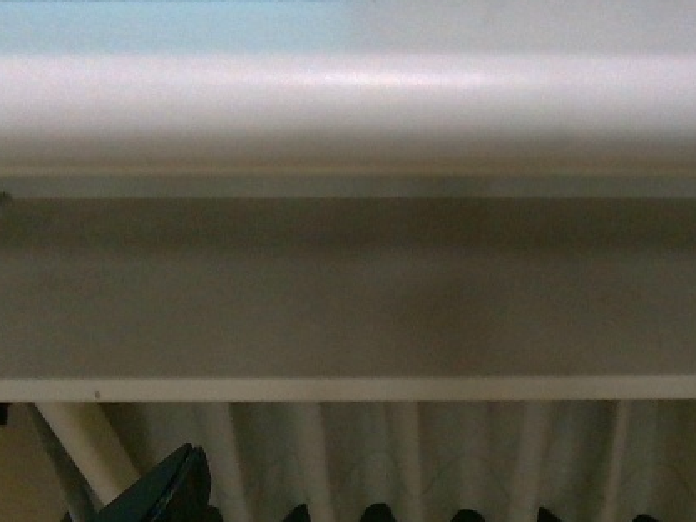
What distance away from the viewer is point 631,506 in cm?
81.5

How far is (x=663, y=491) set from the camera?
802 millimetres

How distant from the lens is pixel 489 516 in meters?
0.806

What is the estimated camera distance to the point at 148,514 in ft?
0.268
